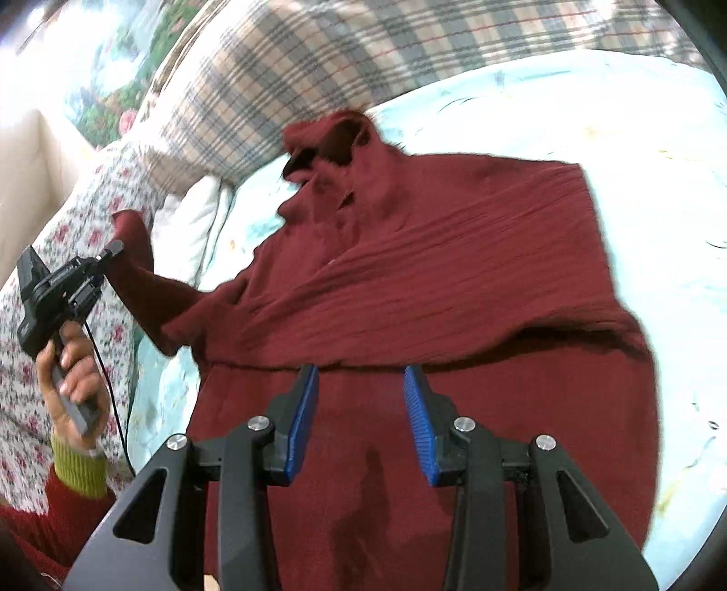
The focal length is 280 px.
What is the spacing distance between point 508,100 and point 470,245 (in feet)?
0.770

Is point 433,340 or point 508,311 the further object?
point 433,340

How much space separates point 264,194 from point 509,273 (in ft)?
1.535

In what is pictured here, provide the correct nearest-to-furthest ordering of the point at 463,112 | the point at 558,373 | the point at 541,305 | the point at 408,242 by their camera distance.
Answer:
1. the point at 558,373
2. the point at 541,305
3. the point at 408,242
4. the point at 463,112

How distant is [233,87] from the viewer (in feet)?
1.185

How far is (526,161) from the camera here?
0.215m

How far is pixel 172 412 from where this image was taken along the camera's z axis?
1.192 feet

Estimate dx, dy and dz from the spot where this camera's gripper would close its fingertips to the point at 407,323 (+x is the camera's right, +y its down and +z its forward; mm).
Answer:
(35, -18, 81)

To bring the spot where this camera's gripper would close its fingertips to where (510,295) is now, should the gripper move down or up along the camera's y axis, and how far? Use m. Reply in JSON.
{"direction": "up", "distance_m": 0.039}

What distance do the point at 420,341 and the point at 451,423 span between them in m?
0.120

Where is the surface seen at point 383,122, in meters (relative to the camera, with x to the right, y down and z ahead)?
(0.035, -0.270, 0.364)

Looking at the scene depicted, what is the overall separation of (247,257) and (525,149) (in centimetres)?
44.2

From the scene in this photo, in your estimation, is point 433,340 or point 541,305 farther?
point 433,340

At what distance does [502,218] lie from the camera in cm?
20.6

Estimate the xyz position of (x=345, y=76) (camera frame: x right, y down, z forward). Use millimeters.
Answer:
(-24, -352, 336)

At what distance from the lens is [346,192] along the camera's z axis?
33.0 cm

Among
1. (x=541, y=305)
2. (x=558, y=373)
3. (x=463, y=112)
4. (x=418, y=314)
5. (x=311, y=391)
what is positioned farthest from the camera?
(x=463, y=112)

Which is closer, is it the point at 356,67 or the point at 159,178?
the point at 356,67

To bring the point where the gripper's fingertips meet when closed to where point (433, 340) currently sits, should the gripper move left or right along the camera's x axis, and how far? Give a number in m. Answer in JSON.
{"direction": "right", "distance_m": 0.051}

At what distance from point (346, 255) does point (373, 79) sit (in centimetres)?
30.3

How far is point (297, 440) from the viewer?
0.076m

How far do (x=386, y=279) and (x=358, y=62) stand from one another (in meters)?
0.349

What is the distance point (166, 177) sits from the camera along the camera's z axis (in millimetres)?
600

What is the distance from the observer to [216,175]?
0.562m

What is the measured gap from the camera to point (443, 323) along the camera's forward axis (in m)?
0.193

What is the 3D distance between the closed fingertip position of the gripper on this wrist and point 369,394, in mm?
79

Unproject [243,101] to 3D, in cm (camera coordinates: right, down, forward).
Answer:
(-21.6, -36.8, 38.8)
